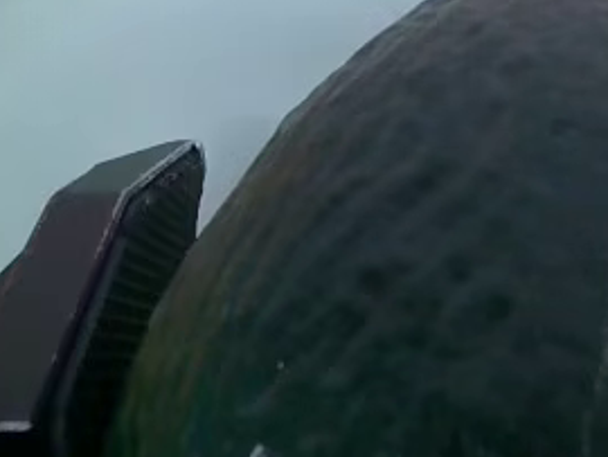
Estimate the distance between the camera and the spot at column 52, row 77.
Around 12.4 cm
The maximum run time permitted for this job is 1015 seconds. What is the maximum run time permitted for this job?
1015 seconds
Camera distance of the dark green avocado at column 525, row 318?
Around 5.5 cm
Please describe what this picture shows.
A dark green, bumpy, rounded object resembling an avocado is seen very close to the camera, beside a dark gripper finger with a ridged inner surface, against a pale blue-grey background.
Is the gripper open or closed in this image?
It cannot be determined; only one finger is visible
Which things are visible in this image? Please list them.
A gripper finger and a dark, bumpy, rounded object
